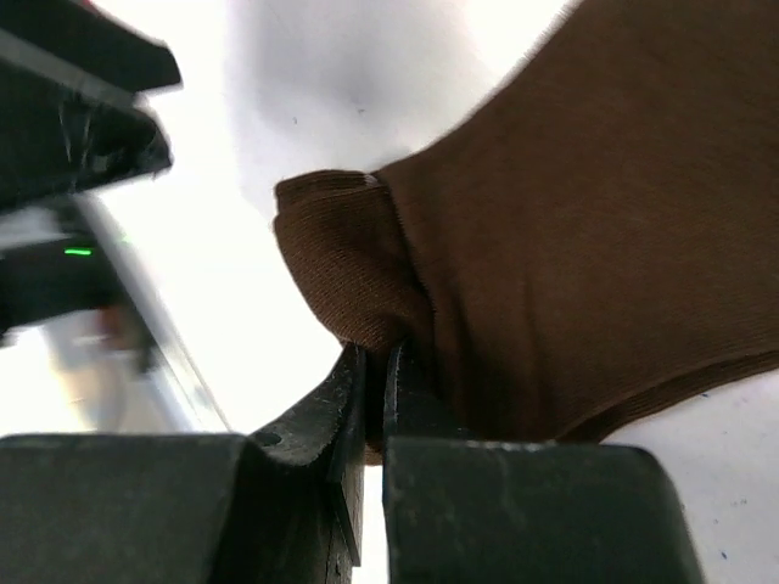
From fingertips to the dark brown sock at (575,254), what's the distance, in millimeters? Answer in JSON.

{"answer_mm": 67}

